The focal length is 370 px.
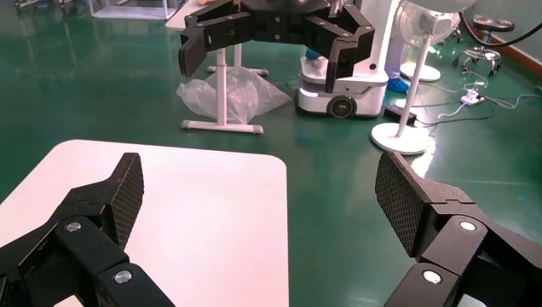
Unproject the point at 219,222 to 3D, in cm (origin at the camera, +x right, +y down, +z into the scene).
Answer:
(-10.3, 13.4, 72.6)

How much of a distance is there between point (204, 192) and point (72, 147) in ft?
1.230

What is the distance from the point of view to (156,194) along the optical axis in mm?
772

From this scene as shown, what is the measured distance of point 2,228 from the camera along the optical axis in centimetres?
66.5

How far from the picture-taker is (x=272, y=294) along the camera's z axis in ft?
1.987

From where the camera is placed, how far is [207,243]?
26.70 inches

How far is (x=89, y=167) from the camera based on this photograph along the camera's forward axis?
2.723 ft

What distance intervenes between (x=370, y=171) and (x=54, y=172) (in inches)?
70.65

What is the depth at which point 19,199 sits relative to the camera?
732mm

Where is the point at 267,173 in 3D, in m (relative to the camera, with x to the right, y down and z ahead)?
(-0.011, 0.046, 0.862)

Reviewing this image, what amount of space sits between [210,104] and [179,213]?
5.905 feet

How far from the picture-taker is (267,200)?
0.787m

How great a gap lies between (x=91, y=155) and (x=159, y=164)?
0.579 ft

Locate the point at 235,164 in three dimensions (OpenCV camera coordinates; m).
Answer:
(-0.086, 0.025, 0.880)

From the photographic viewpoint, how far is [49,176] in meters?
0.793

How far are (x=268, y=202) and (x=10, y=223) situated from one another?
510mm

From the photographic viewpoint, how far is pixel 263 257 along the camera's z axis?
2.180 ft
